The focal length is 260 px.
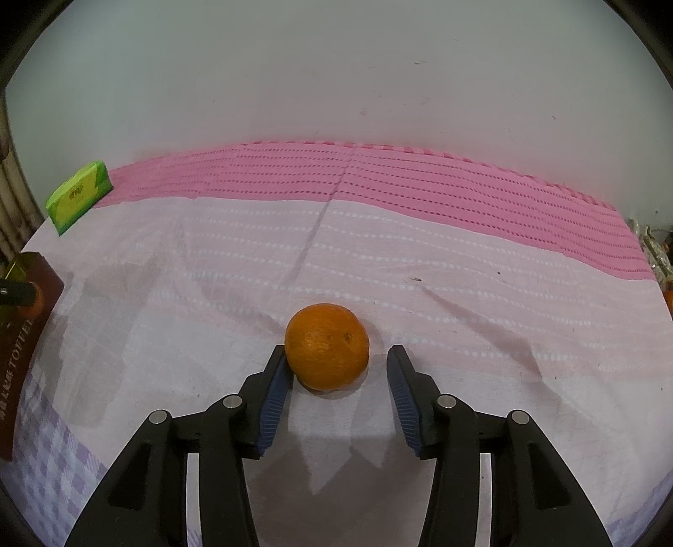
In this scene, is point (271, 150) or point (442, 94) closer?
point (442, 94)

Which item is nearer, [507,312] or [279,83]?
[507,312]

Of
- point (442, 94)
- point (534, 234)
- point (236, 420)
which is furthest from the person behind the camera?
point (442, 94)

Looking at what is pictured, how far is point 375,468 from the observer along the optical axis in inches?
3.53

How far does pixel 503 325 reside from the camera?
13.3cm

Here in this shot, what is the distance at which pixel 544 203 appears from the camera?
227mm

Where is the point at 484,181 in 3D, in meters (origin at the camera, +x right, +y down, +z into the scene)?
(0.167, -0.118, 0.243)

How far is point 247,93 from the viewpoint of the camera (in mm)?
263

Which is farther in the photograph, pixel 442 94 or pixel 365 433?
pixel 442 94

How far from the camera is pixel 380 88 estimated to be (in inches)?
9.48

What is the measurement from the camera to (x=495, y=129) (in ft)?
0.787

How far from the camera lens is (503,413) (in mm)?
100

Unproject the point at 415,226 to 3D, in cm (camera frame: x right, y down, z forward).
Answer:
(6.0, -4.6, 19.1)

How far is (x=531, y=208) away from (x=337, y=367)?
0.888 ft

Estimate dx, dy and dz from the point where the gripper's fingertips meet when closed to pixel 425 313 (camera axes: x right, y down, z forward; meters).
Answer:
(0.048, -0.020, 0.012)

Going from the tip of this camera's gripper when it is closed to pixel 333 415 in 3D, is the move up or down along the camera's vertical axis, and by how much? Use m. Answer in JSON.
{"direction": "down", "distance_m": 0.022}

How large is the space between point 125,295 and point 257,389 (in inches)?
6.05

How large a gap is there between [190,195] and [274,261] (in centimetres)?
15.6

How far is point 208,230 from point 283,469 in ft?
0.600

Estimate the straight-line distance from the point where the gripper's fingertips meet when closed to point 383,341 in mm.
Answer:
24

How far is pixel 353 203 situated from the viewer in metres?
0.208

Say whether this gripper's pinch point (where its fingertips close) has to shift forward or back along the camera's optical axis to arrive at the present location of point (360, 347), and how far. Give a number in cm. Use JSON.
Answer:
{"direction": "back", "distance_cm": 2.3}

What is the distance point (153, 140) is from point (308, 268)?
17.01 inches

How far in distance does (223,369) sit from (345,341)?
0.067 m

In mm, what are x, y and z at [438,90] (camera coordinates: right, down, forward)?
(119, -232, 226)

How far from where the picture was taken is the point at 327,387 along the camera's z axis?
0.103m

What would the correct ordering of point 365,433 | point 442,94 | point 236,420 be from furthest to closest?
point 442,94, point 365,433, point 236,420
